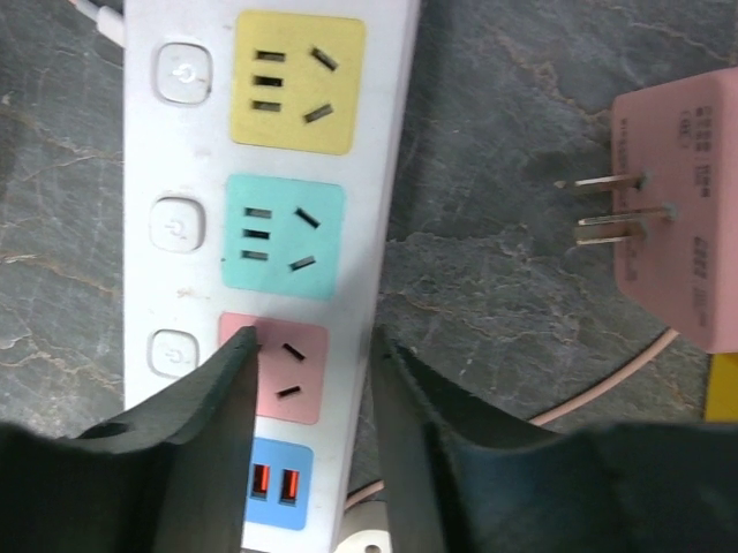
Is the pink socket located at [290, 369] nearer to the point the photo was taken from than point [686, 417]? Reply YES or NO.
YES
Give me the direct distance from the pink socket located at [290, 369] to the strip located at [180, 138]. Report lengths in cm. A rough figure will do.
7 cm
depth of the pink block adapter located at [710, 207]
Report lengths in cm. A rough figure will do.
11 cm
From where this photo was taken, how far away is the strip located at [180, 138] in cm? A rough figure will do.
13 cm
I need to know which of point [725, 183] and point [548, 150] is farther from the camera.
point [548, 150]
